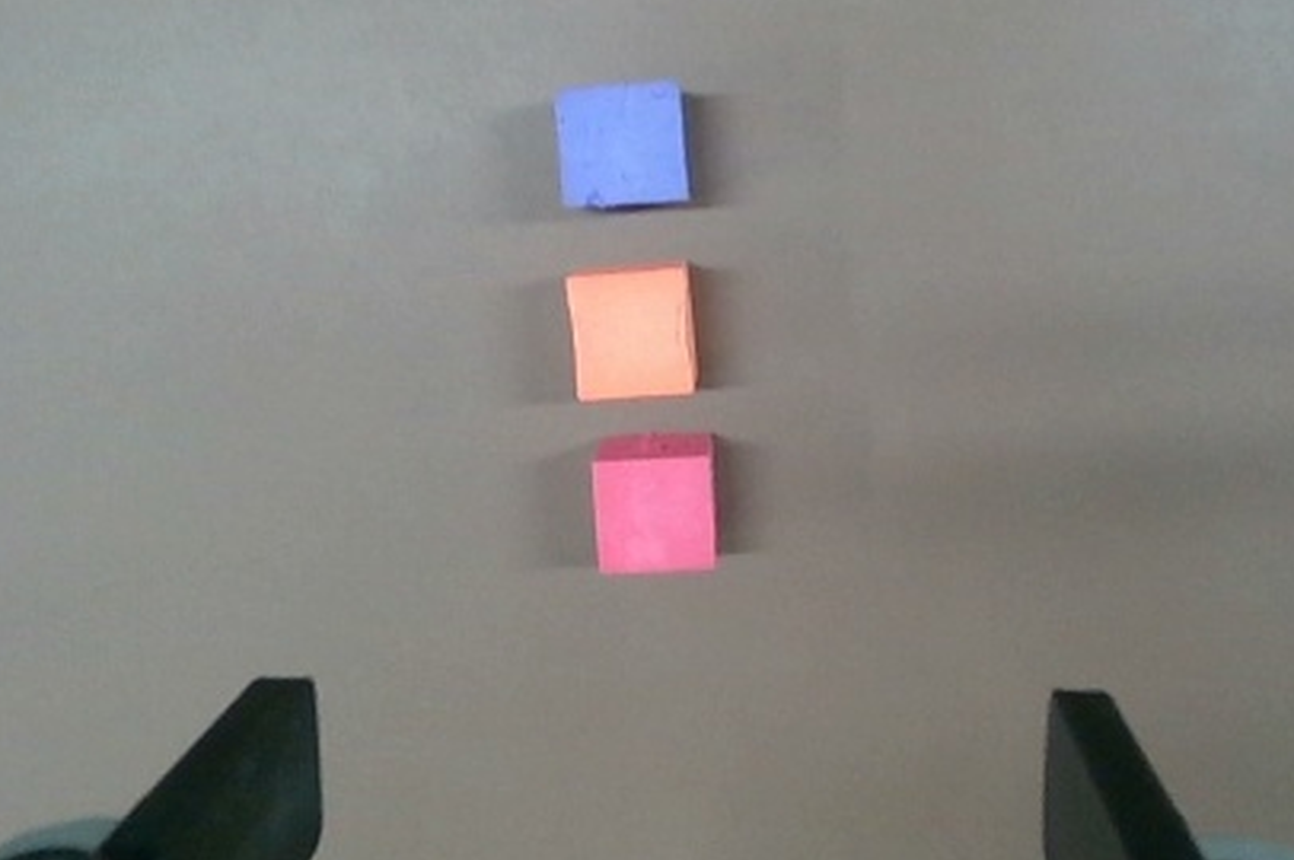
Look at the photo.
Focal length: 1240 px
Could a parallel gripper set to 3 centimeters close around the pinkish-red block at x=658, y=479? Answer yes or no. No.
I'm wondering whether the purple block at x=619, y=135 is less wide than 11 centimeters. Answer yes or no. Yes.
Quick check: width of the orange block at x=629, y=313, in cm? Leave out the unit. 6
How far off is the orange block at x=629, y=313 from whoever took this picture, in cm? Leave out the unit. 61
